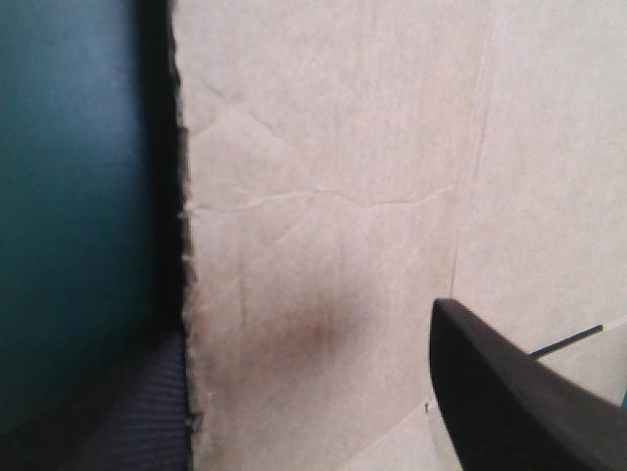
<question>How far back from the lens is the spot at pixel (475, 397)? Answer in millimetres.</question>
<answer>approximately 92 millimetres</answer>
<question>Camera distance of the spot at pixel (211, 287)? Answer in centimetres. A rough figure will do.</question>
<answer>approximately 11 centimetres</answer>
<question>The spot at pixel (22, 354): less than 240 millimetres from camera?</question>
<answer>yes</answer>
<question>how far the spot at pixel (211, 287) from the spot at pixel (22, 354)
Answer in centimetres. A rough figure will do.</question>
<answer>approximately 4 centimetres</answer>
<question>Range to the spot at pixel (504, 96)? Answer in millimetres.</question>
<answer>approximately 162 millimetres</answer>
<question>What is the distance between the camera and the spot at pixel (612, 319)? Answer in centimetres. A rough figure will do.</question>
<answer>approximately 26 centimetres</answer>
